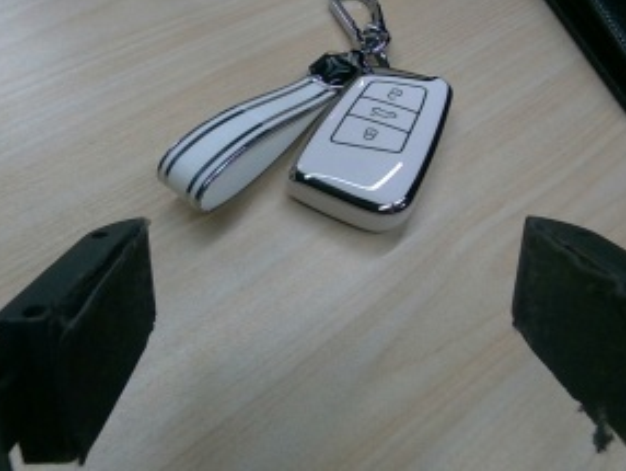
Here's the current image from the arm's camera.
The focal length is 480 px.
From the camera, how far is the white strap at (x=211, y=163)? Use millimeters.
About 142 millimeters from the camera.
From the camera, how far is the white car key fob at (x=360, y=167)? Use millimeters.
About 147 millimeters from the camera.
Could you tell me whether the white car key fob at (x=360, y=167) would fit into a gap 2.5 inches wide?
Yep.
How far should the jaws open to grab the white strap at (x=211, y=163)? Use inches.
I'd say 0.8 inches.
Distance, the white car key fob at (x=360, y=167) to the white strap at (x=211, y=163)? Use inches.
~1.8 inches
